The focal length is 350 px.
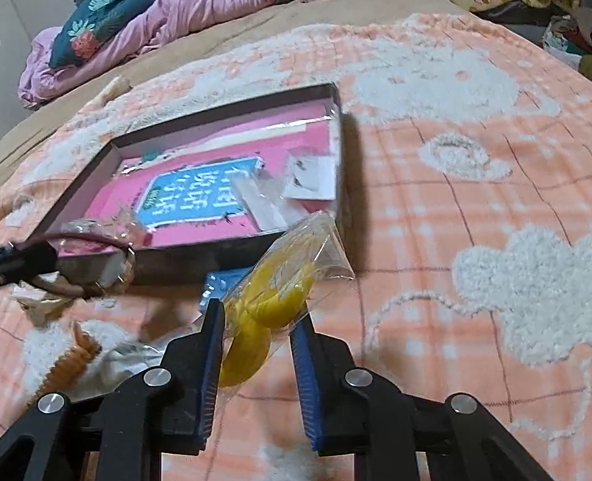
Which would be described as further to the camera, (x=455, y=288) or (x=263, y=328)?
(x=455, y=288)

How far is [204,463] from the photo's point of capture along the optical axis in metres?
0.153

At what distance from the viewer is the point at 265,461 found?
0.485ft

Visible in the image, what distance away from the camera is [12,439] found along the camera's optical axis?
0.146 ft

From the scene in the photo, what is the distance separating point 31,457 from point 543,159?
33.6cm

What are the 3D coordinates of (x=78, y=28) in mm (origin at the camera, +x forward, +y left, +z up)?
(1140, 955, 956)

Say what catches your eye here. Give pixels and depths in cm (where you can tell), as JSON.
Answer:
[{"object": "beaded bracelet", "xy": [68, 363]}, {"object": "peach-and-white blanket", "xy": [488, 203], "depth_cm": 22.2}]

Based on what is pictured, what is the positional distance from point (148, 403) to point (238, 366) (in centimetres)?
5.6

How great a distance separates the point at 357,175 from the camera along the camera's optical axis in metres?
0.279

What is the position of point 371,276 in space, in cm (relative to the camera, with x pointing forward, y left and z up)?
(20.8, -4.6, -2.2)

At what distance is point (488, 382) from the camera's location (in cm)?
14.7

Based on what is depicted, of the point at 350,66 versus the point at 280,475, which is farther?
the point at 350,66

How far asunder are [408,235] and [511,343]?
0.097 m

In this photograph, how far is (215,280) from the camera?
20.9 cm

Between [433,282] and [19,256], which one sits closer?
[19,256]

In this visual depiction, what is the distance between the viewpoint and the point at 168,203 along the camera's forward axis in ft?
1.026

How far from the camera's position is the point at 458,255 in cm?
20.1

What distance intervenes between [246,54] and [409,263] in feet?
2.110
